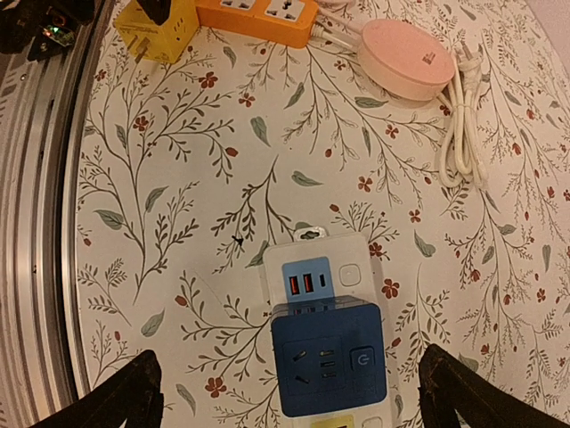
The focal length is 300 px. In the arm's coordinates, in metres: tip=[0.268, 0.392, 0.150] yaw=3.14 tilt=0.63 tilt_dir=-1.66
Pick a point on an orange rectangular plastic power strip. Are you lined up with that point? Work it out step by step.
Orange rectangular plastic power strip: at (281, 21)
Spot straight below the gripper: (283, 336)
Error right in the picture ≈ 0.007 m
Error up in the picture ≈ 0.264 m
Picture right, in the arm's axes = (cos(yaw), sin(yaw)) = (cos(3.14), sin(3.14)) = (-1.000, 0.002)
Picture up, in the arm's axes = (-sin(yaw), cos(yaw)) = (-0.002, -1.000)
Move = error right · picture right + error up · picture up = 0.007 · (-1.000, 0.002) + 0.264 · (-0.002, -1.000) = (-0.008, -0.264) m
Target = tip + move = (0.268, 0.392) + (-0.008, -0.264) = (0.260, 0.128) m
Length of the move = √((-0.008)² + (-0.264)²) = 0.264 m
Lined up (within 0.02 m)? 0.264 ≥ 0.02, so no
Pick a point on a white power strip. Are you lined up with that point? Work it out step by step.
White power strip: at (347, 253)
Spot straight below the gripper: (283, 336)
Error right in the picture ≈ 0.051 m
Error up in the picture ≈ 0.045 m
Picture right, in the arm's axes = (cos(yaw), sin(yaw)) = (cos(3.14), sin(3.14)) = (-1.000, 0.002)
Picture up, in the arm's axes = (-sin(yaw), cos(yaw)) = (-0.002, -1.000)
Move = error right · picture right + error up · picture up = 0.051 · (-1.000, 0.002) + 0.045 · (-0.002, -1.000) = (-0.051, -0.045) m
Target = tip + move = (0.268, 0.392) + (-0.051, -0.045) = (0.217, 0.347) m
Length of the move = √((-0.051)² + (-0.045)²) = 0.068 m
Lined up (within 0.02 m)? 0.068 ≥ 0.02, so no
